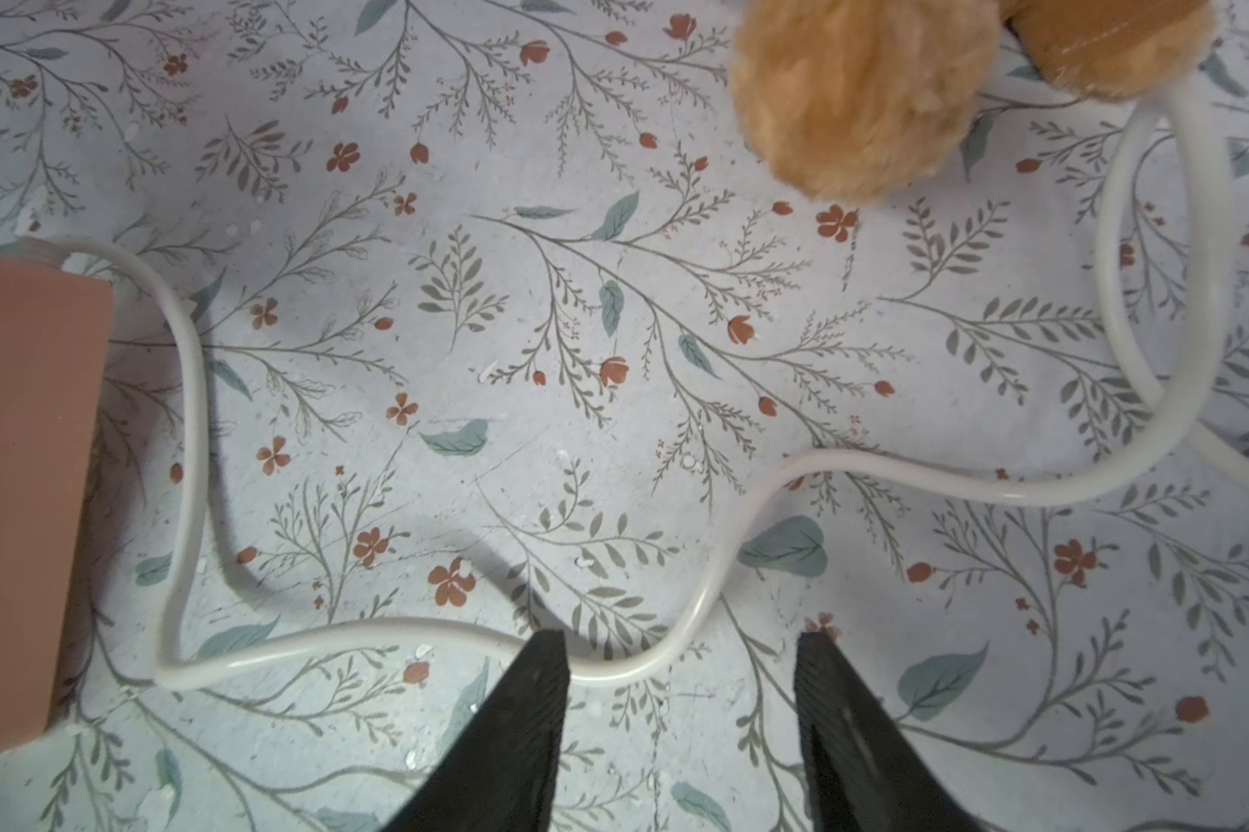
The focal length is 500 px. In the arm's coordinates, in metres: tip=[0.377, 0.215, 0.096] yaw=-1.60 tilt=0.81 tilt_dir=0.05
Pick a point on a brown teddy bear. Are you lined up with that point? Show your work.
Brown teddy bear: pixel (870, 31)
Spot straight below the gripper: (701, 620)
Gap right in the image: about 0.042 m
Gap up in the image: about 0.120 m
Image right, in the arm's axes = (cos(yaw), sin(yaw)) = (cos(-1.60), sin(-1.60)) = (-0.029, -1.000)
Image up, in the arm's axes = (-sin(yaw), cos(yaw)) = (1.000, -0.029)
Move = gap right * image right + gap up * image up = 0.042 * (-0.029, -1.000) + 0.120 * (1.000, -0.029) = (0.119, -0.045) m
Goal = tip + move = (0.377, 0.215) + (0.119, -0.045) = (0.496, 0.170) m
Distance to move = sqrt(0.119^2 + (-0.045)^2) = 0.127 m
Lined up (within 0.02 m)? 0.127 >= 0.02, so no
